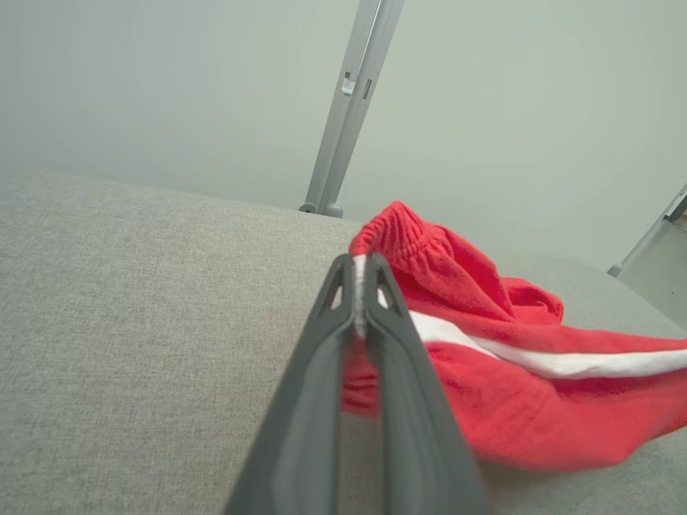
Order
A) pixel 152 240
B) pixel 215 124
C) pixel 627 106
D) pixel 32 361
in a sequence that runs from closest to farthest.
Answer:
pixel 32 361
pixel 152 240
pixel 215 124
pixel 627 106

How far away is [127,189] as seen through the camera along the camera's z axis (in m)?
0.359

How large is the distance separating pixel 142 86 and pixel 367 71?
37.6 cm

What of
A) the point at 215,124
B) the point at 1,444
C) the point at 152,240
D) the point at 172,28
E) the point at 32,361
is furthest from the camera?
the point at 215,124

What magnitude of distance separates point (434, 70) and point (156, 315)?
0.633 meters

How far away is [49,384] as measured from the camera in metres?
0.174

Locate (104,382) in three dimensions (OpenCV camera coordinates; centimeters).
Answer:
(-12.4, 6.5, 18.3)

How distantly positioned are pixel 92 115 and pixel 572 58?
0.898 metres

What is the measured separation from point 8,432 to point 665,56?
1.148 meters

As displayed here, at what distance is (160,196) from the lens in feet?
1.193

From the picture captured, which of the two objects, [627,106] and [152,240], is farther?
[627,106]

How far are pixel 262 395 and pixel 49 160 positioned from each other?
0.642m

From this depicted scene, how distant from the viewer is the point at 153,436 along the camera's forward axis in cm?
17.0

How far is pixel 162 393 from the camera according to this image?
7.38 inches

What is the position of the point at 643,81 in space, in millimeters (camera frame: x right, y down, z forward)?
(677, -396, 735)

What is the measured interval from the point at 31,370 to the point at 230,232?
0.605 feet

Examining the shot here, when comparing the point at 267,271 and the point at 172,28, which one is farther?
the point at 172,28

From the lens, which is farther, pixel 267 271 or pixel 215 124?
pixel 215 124

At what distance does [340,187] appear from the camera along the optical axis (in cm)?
73.9

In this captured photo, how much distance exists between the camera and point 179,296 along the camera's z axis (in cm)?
24.4

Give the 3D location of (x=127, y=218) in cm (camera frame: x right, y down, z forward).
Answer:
(-18.7, -3.4, 30.5)

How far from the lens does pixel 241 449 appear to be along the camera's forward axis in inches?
6.98

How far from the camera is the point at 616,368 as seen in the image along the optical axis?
16.5cm
